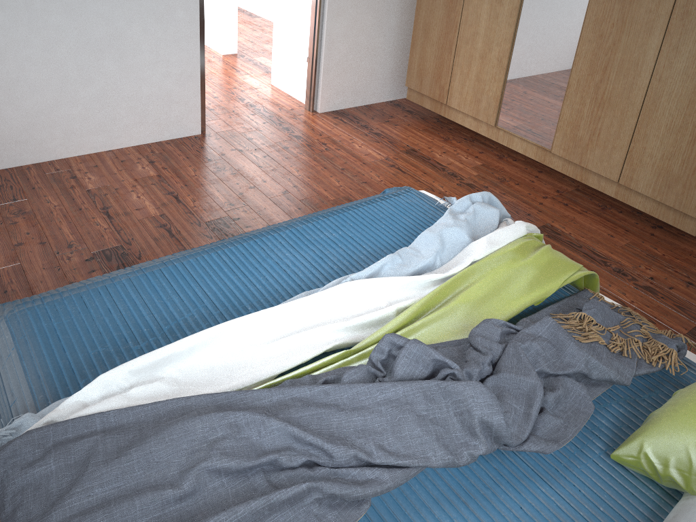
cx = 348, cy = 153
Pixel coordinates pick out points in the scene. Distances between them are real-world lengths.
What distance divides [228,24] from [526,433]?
4750 mm

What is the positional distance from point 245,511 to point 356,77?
360cm

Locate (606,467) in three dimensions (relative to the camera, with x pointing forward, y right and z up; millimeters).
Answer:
(1509, 658, -799)

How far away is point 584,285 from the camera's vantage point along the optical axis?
7.55 ft

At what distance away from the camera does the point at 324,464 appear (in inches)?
51.3

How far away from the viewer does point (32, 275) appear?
8.04ft

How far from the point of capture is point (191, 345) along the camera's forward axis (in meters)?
1.63

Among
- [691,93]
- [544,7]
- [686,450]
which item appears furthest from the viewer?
[544,7]

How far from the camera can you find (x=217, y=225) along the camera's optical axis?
2.92 m

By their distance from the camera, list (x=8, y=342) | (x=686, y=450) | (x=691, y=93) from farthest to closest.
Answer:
(x=691, y=93) → (x=8, y=342) → (x=686, y=450)

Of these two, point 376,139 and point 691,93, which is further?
point 376,139

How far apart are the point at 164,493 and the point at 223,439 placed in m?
0.16

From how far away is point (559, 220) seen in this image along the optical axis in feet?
10.8

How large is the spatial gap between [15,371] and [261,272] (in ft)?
2.61

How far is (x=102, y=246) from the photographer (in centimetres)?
268

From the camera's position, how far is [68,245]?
2660 millimetres

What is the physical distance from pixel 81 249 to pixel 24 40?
3.93ft

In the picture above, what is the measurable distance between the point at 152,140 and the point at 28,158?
0.70m

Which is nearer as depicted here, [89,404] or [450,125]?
[89,404]

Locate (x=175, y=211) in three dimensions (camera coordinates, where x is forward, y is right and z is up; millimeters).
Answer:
(3000, -875, -295)

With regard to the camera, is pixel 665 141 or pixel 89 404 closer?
pixel 89 404

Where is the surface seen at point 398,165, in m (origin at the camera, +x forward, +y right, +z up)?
(3.74, 0.32, -0.08)

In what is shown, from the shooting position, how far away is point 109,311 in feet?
6.11
